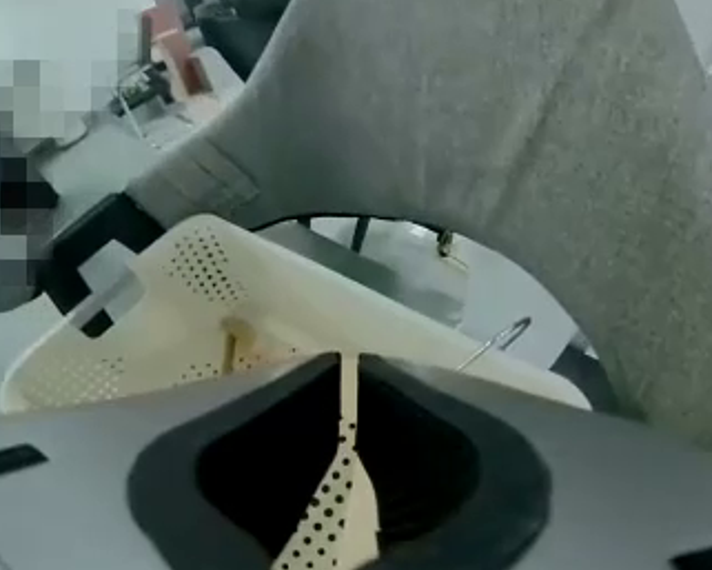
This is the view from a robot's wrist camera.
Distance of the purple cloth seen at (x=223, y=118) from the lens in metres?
Not in the image

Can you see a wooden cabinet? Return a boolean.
False

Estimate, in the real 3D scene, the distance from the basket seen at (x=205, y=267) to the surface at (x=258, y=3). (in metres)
0.582

